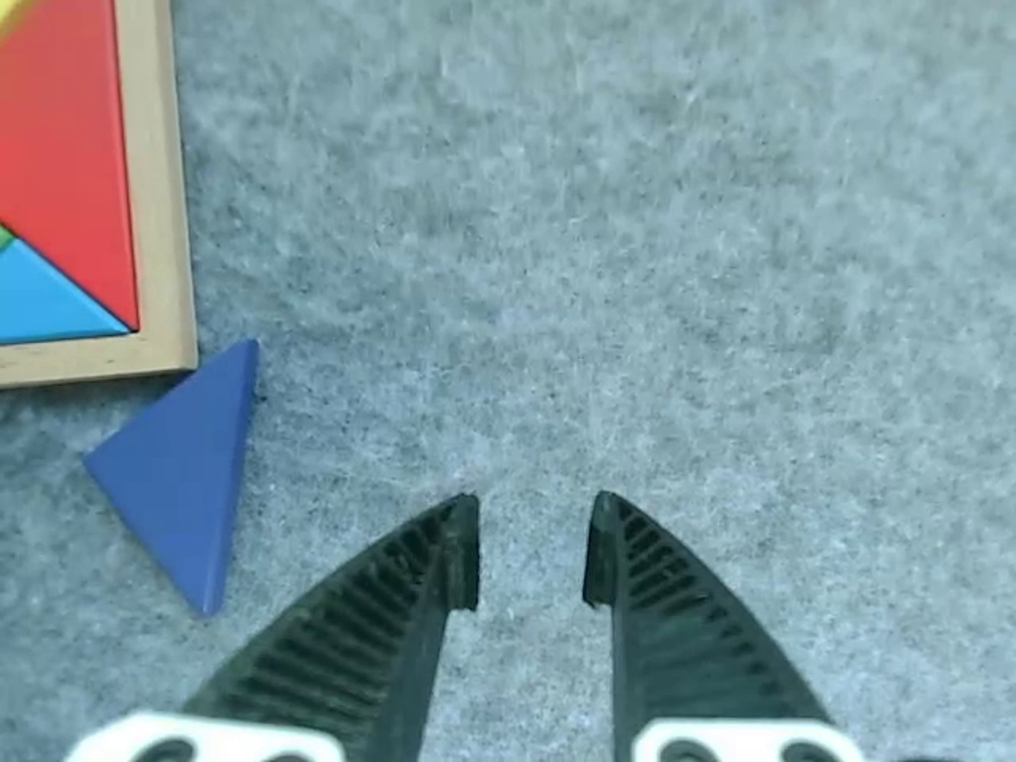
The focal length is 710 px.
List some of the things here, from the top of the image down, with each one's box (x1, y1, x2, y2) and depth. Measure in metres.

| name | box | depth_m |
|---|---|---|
| red triangle block | [0, 0, 138, 330] | 0.167 |
| wooden puzzle tray | [0, 0, 197, 387] | 0.166 |
| blue triangle block | [0, 240, 130, 344] | 0.165 |
| blue triangle block | [86, 340, 259, 616] | 0.164 |

